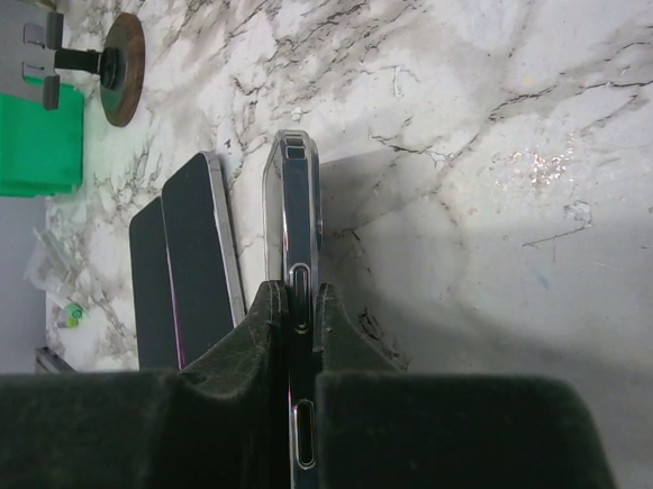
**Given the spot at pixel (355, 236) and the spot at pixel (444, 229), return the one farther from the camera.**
the spot at pixel (355, 236)

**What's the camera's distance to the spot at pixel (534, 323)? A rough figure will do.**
approximately 13 cm

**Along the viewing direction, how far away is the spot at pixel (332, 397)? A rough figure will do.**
approximately 4 cm

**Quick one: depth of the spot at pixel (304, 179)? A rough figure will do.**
approximately 14 cm

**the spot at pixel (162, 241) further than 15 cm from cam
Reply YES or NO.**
YES

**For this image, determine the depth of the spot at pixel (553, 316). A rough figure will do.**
approximately 12 cm

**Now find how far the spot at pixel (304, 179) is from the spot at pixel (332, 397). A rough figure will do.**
approximately 11 cm

